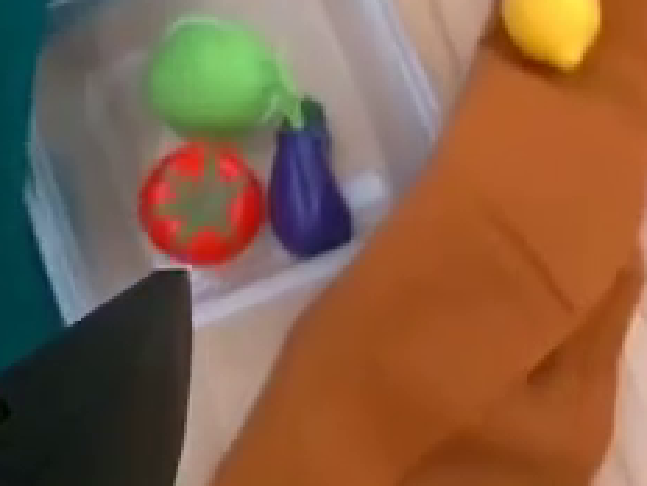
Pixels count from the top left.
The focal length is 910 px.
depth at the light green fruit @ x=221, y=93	15.8 in.
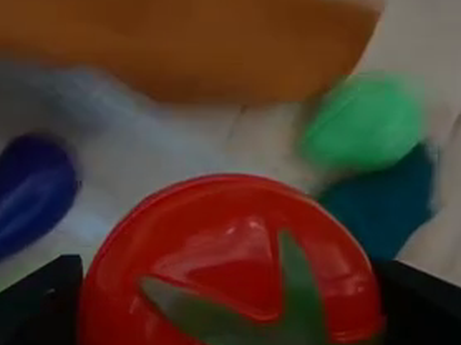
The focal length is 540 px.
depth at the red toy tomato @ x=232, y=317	3.2 in.
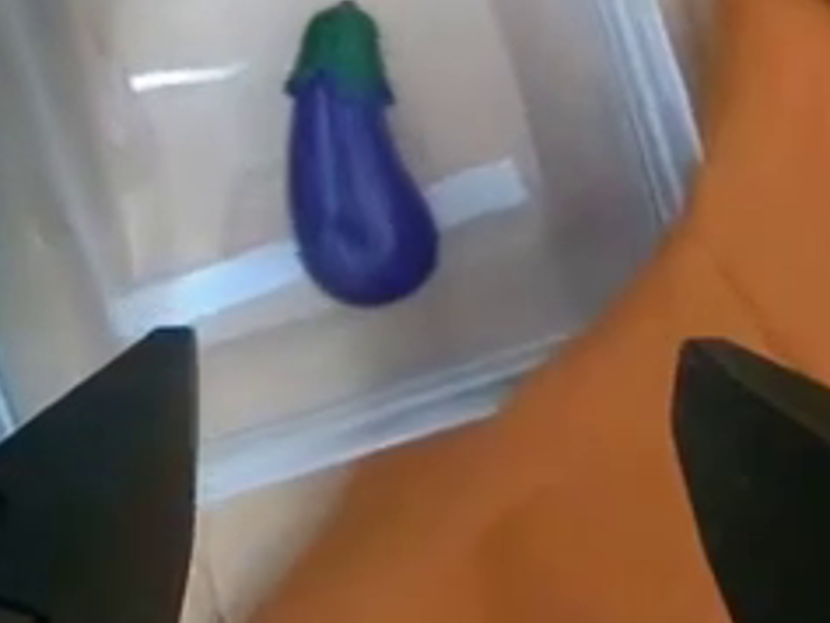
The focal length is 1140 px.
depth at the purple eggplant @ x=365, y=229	10.7 in.
